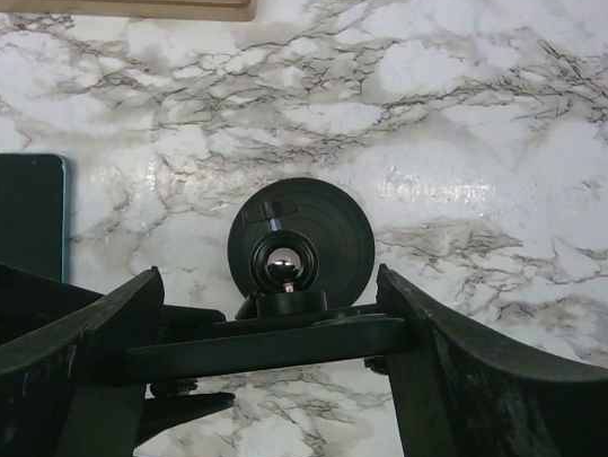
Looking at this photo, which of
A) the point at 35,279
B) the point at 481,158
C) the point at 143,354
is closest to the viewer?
the point at 143,354

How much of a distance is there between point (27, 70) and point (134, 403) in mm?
359

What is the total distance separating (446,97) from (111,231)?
0.945ft

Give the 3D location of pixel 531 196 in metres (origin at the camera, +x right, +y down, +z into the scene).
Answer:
(0.172, -0.024, 0.338)

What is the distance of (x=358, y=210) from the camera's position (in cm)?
33.6

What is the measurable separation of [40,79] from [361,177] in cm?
28.3

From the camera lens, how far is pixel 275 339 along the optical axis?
9.8 cm

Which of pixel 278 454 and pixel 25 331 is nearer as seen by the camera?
pixel 25 331

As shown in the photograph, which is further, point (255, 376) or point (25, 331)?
point (255, 376)

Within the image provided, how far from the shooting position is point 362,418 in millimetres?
345

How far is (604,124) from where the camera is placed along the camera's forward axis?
335 mm

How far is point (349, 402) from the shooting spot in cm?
34.6

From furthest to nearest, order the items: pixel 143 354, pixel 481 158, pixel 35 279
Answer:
pixel 481 158, pixel 35 279, pixel 143 354

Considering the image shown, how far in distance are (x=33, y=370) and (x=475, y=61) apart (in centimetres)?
35.6

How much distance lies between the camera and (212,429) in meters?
0.35

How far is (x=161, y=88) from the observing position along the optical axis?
35.6 cm

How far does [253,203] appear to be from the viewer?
1.123ft

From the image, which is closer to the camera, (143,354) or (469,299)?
(143,354)

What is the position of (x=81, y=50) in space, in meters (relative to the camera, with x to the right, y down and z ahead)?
(-0.187, -0.150, 0.361)

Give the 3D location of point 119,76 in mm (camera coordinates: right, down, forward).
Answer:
(-154, -127, 359)

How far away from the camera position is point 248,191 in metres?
0.35

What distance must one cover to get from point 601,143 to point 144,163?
354 millimetres

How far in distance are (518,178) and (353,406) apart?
21.5cm
